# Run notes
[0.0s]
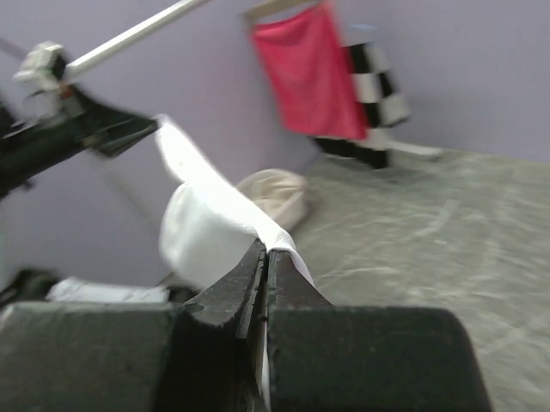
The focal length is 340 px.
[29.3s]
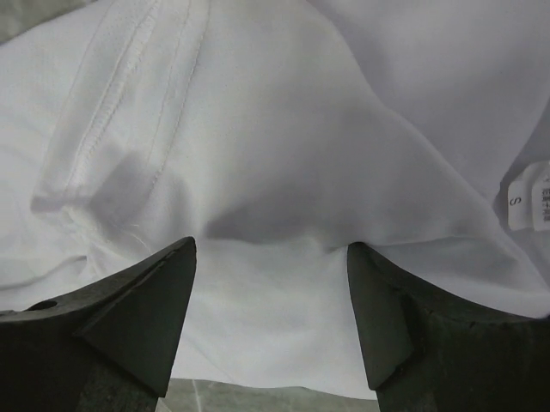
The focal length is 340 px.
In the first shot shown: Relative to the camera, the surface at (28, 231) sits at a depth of 74 cm.
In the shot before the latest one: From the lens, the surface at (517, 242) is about 60 cm away.
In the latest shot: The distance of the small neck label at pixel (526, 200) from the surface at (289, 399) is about 19 cm.
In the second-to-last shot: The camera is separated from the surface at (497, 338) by 50 cm.
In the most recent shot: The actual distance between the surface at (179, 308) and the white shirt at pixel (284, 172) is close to 7 cm.
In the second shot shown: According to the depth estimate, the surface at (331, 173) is 13 cm from the camera.
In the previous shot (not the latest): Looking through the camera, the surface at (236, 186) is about 100 cm away.
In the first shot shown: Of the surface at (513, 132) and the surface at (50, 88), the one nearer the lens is the surface at (50, 88).
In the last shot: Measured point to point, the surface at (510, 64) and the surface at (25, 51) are 19 cm apart.
